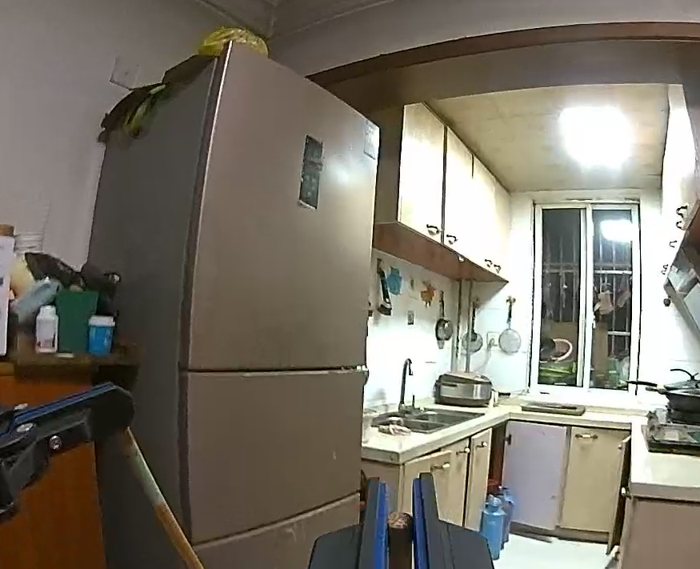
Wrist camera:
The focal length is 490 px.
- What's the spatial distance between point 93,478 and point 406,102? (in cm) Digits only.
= 159.3
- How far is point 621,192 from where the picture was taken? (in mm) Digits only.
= 3028
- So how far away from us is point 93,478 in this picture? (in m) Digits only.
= 0.920
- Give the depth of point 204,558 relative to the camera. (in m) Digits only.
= 0.844
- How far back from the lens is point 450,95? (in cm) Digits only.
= 167.9
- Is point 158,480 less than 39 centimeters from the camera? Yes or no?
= no
